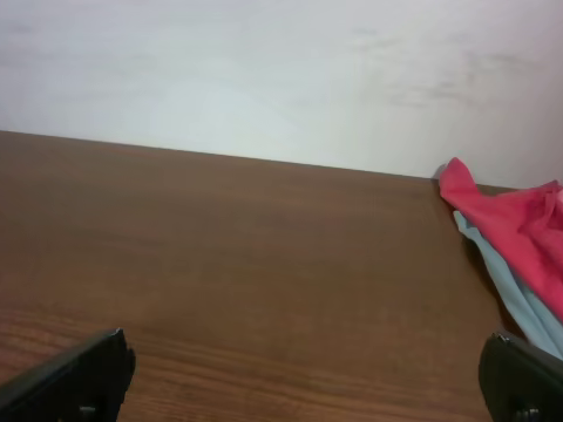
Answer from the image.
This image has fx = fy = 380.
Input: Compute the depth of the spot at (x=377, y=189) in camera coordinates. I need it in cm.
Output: 56.4 centimetres
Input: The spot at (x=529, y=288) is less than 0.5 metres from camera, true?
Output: yes
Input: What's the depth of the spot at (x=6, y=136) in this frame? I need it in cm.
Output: 67.7 centimetres
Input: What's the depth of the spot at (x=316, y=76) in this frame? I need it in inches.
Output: 22.2 inches
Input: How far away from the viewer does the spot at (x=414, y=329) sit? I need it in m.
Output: 0.324 metres
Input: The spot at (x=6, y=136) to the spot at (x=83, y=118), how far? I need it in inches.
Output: 5.6 inches
